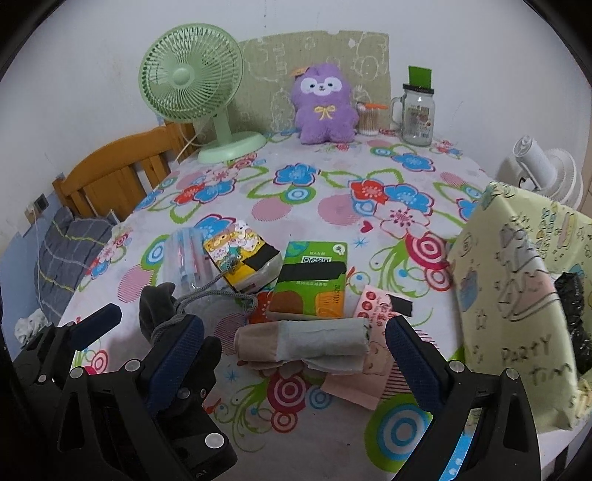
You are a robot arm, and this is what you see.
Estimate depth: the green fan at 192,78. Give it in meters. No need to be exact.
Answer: approx. 0.28 m
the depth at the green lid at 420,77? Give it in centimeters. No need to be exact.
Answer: approx. 31 cm
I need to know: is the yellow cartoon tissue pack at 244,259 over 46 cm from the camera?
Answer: no
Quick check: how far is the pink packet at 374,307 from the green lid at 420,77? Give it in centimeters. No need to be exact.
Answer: approx. 47 cm
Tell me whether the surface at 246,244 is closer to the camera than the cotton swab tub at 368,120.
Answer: yes
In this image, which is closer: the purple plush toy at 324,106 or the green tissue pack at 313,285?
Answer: the green tissue pack
